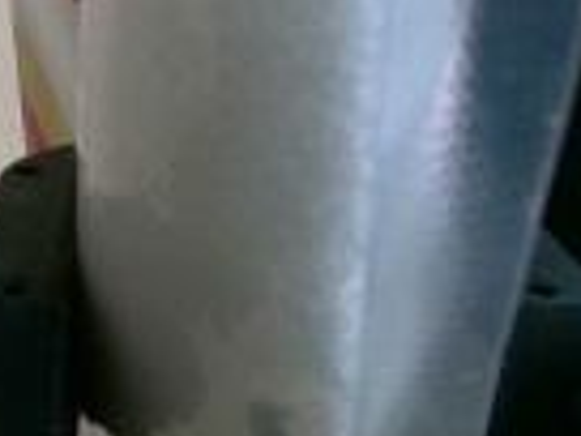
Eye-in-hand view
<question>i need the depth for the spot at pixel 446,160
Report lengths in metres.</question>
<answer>About 0.063 m.</answer>
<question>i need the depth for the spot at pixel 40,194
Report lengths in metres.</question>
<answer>About 0.090 m.</answer>
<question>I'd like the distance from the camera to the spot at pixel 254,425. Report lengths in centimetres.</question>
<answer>About 7.5 cm.</answer>
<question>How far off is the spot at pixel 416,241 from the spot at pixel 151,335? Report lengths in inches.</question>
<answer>About 1.0 in.</answer>
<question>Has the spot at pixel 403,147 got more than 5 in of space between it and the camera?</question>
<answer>Nope.</answer>
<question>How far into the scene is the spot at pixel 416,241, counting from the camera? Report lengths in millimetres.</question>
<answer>About 66 mm.</answer>
